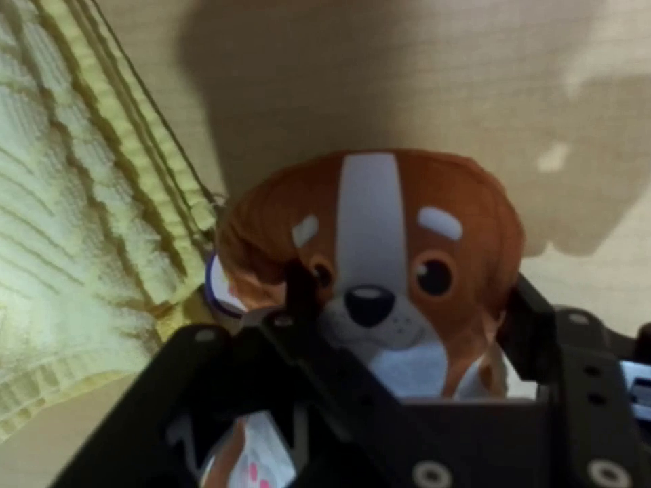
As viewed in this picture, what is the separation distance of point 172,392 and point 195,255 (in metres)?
0.092

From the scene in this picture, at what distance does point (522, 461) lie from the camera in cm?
8.3

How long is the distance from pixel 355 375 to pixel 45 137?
128 millimetres

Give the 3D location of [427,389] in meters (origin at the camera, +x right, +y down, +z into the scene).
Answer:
(0.026, 0.037, 0.128)

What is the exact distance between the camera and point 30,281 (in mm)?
171

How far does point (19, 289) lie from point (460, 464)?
0.163 metres

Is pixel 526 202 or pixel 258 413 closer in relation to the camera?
pixel 258 413

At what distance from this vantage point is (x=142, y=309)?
17.1 cm

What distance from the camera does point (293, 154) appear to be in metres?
0.180

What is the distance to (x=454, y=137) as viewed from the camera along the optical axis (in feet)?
0.560

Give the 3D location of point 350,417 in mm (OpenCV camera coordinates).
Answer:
(4, 29, 84)

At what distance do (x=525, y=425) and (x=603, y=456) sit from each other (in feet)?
0.062

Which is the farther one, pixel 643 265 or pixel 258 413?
pixel 643 265

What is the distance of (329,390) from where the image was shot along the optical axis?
9.0 centimetres

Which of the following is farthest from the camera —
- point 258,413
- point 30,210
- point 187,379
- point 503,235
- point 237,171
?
point 237,171

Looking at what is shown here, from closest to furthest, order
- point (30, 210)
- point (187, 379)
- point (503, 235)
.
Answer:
point (187, 379)
point (503, 235)
point (30, 210)

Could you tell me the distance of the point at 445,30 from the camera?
0.163 metres

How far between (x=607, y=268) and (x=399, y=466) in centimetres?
13.6

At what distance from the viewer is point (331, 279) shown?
0.133 metres

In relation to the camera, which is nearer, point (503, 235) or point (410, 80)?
point (503, 235)

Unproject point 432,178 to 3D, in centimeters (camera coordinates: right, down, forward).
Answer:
(3.0, -1.9, 14.2)

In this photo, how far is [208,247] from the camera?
18.7cm

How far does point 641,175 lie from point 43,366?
218 millimetres
